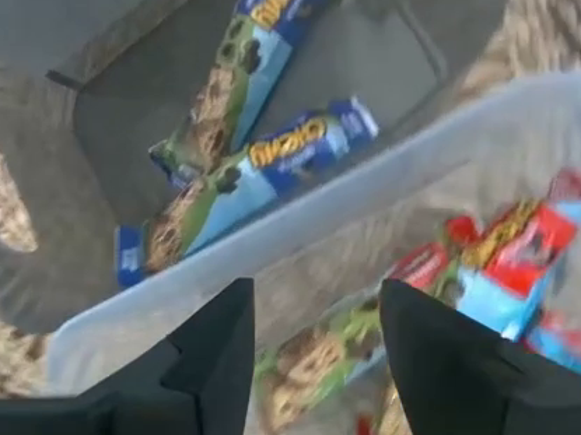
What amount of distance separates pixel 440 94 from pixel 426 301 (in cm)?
13.3

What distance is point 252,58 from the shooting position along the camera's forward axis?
0.199 m

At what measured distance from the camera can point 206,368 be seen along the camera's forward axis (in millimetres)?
64

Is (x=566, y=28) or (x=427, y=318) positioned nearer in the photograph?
(x=427, y=318)

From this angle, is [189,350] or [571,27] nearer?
[189,350]

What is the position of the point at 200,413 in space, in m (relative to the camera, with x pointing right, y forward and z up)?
(-0.012, 0.061, -0.026)

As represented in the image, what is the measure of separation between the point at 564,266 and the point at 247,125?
0.477 ft

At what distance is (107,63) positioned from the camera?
24.7 cm

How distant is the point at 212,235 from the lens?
0.652ft

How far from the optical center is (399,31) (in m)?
0.202

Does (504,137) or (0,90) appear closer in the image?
(504,137)

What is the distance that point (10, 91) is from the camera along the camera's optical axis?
227 mm

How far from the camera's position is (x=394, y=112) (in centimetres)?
20.0

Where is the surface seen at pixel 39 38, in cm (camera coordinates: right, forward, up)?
(-13.3, 23.8, 9.5)

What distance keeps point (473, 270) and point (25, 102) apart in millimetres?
228

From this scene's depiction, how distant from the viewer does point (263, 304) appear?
0.200 m

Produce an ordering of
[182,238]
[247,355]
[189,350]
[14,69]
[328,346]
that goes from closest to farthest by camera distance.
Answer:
[189,350] → [247,355] → [328,346] → [182,238] → [14,69]

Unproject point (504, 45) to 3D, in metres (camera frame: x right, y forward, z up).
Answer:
(0.088, 0.191, 0.071)

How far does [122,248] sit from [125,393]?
17.4 cm

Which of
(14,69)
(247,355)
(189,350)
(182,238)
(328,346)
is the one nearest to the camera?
(189,350)

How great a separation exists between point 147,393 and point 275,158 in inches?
5.61

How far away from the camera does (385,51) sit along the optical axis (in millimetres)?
203
